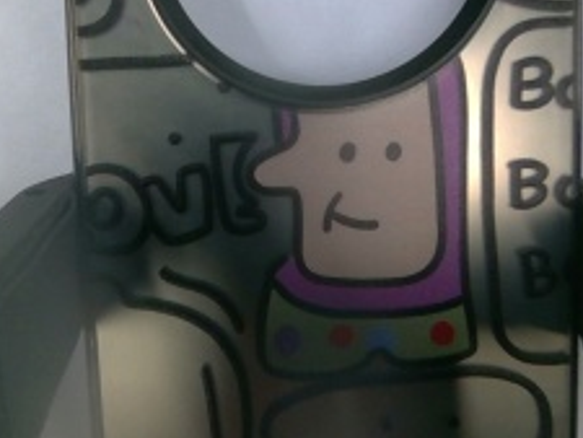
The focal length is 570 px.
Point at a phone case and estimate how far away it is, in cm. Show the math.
Location: (327, 211)
Endpoints: (79, 168), (576, 168)
Size in the image = 576 - 79 = 497 px
True size ≈ 6.7 cm
Depth = focal length · true size / size in the image = 570 · 6.7 / 497 = 7.7 cm
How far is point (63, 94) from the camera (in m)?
0.097
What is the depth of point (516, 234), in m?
0.076
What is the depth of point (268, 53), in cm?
9.5
